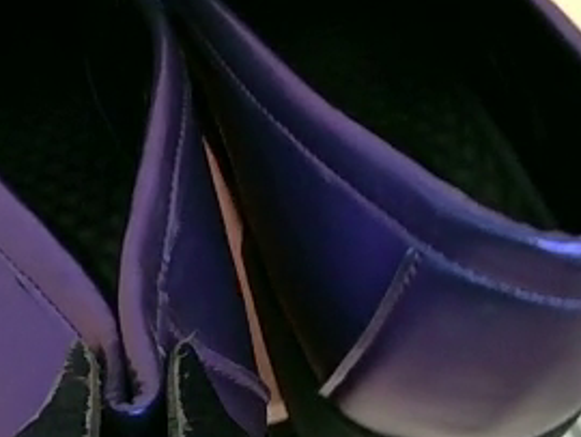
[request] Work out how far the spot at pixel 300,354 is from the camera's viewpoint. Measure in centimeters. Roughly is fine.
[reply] 20
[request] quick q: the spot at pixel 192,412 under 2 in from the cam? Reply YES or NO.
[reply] NO.
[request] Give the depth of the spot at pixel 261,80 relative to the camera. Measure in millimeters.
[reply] 174
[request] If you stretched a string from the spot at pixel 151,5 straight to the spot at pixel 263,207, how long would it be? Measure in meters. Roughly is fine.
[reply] 0.05
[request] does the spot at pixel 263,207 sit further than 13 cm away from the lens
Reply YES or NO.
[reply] YES.
